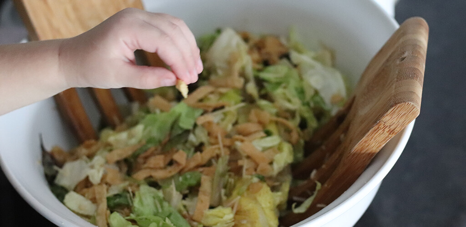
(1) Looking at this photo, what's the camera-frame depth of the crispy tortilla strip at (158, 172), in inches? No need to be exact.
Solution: 19 in
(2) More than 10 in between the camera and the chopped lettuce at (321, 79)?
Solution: yes
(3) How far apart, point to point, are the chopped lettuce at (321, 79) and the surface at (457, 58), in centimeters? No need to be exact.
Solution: 21 cm
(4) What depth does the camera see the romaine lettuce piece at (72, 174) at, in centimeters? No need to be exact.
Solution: 50 cm
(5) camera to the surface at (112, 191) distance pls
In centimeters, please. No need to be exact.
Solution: 48 cm
